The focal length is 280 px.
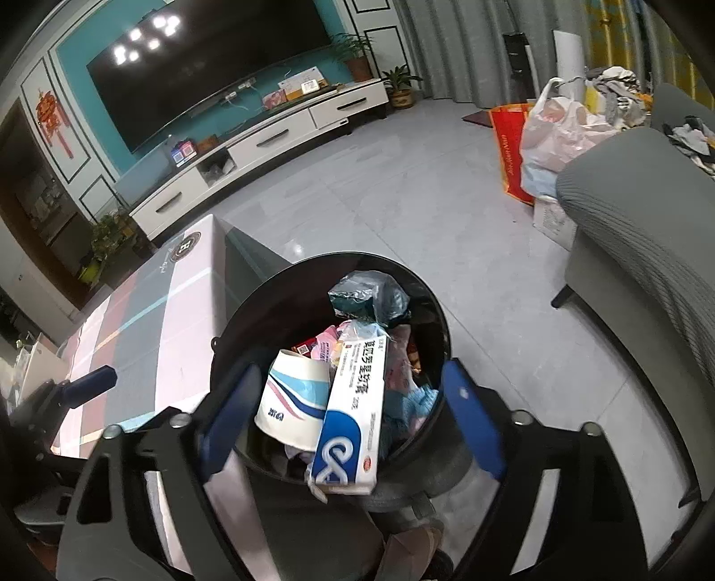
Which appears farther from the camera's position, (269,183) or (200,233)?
(269,183)

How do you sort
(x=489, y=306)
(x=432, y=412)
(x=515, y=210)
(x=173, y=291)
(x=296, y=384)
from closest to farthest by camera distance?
(x=432, y=412) → (x=296, y=384) → (x=173, y=291) → (x=489, y=306) → (x=515, y=210)

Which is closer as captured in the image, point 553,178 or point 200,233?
point 200,233

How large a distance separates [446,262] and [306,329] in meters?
0.574

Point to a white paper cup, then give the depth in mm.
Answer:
(295,398), 230 mm

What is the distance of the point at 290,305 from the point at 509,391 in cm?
50.1

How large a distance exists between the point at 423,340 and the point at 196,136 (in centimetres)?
207.2

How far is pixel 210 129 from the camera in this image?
1.529 metres

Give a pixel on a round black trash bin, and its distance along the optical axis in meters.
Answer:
(443,322), 0.197 meters

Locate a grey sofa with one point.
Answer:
(644, 210)

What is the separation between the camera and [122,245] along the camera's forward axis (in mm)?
1412

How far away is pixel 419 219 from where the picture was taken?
0.939 m

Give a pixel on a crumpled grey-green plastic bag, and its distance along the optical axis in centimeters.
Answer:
[369, 297], 24.0 centimeters

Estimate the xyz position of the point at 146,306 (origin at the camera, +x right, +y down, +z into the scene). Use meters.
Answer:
(-0.363, 0.028, 0.380)

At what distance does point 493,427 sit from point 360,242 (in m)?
0.906

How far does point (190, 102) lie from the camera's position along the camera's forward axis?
1307 millimetres

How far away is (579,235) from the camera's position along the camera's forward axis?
0.391 meters

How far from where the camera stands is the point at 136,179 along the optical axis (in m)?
1.323

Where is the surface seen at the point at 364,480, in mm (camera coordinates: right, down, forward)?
(6, 101, 121)

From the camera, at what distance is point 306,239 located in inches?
42.14

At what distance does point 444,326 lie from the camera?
19.3 cm
